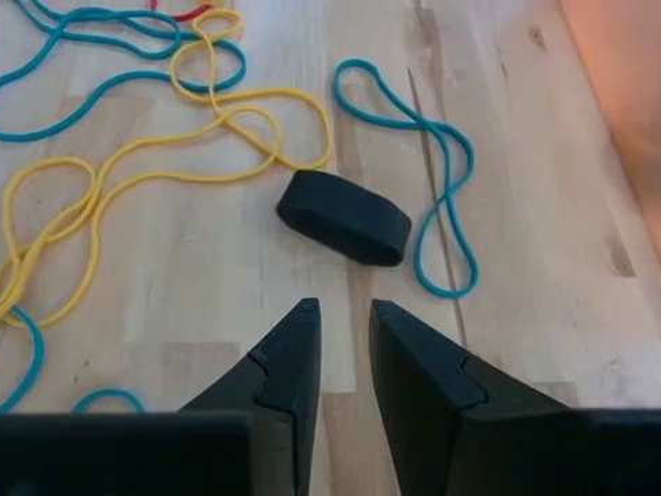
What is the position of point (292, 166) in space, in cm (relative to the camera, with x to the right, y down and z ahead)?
(-1.8, -3.8, 20.8)

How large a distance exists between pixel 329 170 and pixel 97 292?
113 mm

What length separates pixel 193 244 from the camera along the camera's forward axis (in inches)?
7.29

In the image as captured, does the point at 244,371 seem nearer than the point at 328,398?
Yes

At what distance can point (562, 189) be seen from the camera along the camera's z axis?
0.729ft

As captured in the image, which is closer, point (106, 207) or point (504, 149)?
point (106, 207)

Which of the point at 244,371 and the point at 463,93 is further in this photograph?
the point at 463,93

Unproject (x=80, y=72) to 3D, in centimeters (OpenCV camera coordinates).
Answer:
(-12.6, -8.8, 21.8)

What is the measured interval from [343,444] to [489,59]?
8.61 inches

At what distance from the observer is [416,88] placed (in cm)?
24.0

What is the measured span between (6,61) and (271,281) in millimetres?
178

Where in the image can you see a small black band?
[342,218]

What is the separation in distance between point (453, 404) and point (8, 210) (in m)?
0.196

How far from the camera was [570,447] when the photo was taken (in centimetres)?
4.2

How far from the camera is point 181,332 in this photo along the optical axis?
16.9cm

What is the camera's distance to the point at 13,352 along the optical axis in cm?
15.7

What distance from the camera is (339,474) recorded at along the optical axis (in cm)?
15.5

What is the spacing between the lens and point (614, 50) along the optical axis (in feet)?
0.786
